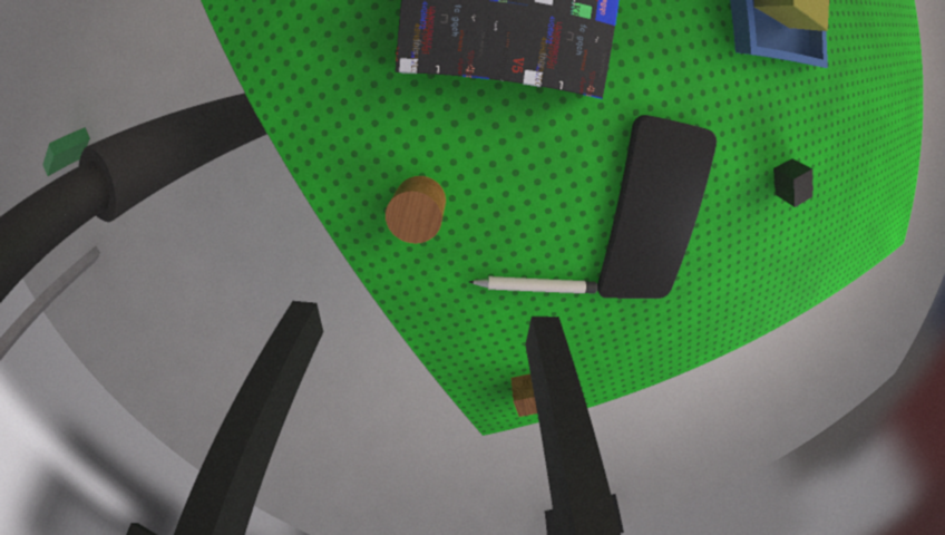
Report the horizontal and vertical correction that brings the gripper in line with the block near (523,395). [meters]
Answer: right by 0.068 m and down by 0.206 m
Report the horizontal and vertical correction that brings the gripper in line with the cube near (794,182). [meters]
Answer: right by 0.287 m and up by 0.031 m
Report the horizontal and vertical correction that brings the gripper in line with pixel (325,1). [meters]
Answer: left by 0.079 m and up by 0.135 m
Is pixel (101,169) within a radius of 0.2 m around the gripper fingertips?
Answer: no
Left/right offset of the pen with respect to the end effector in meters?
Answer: right by 0.069 m
